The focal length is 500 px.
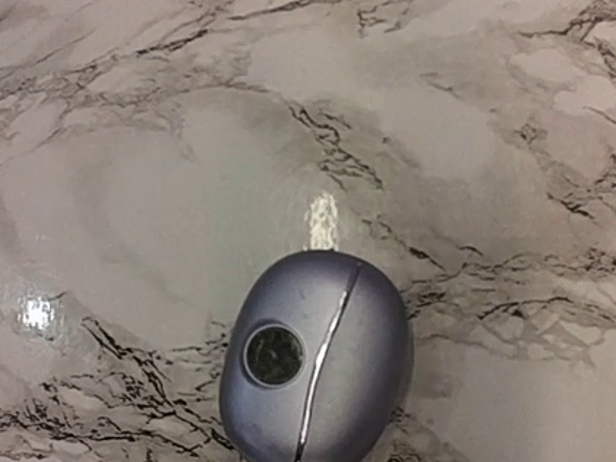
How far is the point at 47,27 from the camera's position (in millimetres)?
206

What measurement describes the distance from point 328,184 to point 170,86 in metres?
0.074

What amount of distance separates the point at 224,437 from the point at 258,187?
0.081 metres

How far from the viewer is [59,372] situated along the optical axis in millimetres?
160

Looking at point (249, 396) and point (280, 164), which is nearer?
point (249, 396)

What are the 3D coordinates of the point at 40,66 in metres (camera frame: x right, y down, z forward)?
(-0.121, -0.076, 0.200)

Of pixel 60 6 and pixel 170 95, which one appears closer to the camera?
pixel 170 95

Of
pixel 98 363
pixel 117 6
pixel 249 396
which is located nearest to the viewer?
pixel 249 396

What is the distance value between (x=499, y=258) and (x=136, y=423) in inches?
5.05

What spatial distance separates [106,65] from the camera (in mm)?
192

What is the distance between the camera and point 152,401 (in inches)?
6.00

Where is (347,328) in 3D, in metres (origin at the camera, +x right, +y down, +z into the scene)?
(0.010, 0.024, 0.124)

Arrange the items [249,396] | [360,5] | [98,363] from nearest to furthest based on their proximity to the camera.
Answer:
[249,396] → [98,363] → [360,5]

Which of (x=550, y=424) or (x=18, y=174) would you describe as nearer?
(x=550, y=424)

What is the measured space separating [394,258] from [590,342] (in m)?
0.068

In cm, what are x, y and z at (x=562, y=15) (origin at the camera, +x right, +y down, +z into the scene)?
(9.8, -8.6, 16.8)

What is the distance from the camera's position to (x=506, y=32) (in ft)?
0.553

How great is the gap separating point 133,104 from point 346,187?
90mm

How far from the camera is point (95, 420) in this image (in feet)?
0.504

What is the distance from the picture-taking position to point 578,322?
0.139 meters

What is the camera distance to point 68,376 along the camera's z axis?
159 mm

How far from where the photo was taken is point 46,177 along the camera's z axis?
182 mm

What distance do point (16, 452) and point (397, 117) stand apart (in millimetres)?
184
